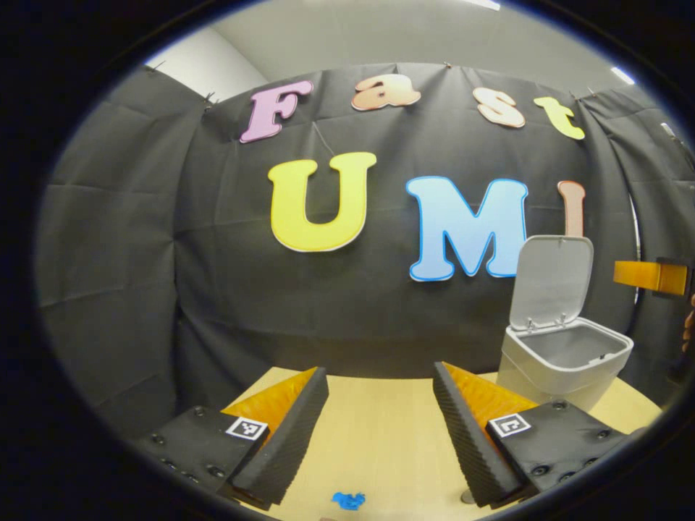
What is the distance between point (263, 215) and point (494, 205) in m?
0.684

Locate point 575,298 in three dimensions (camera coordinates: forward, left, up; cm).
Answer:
(30.3, -47.4, -8.9)

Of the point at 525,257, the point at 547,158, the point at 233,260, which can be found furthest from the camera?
the point at 233,260

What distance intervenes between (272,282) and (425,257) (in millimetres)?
460

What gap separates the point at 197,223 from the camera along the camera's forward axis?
2.481 feet

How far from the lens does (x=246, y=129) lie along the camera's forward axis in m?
0.711

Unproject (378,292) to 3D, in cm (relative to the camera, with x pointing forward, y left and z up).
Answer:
(62.9, -8.6, -10.1)

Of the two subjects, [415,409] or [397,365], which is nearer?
[415,409]

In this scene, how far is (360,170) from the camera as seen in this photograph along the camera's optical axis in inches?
24.52

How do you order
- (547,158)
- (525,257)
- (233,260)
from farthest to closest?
(233,260) > (547,158) > (525,257)

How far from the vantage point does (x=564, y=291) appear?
0.310 meters

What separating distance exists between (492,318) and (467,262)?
208mm

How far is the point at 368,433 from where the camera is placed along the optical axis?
1.303 ft

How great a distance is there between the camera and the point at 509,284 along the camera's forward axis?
52.6 centimetres

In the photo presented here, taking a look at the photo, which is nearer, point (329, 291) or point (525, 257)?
point (525, 257)

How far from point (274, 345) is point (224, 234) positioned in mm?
464

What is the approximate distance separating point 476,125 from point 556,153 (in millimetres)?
273

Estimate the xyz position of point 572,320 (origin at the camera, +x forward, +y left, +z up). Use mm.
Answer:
(306, -480, -146)

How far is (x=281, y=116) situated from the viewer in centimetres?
68.7

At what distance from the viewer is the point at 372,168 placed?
2.034 feet

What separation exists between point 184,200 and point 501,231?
3.760 feet

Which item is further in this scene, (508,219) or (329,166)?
(329,166)

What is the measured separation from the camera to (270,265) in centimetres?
69.2
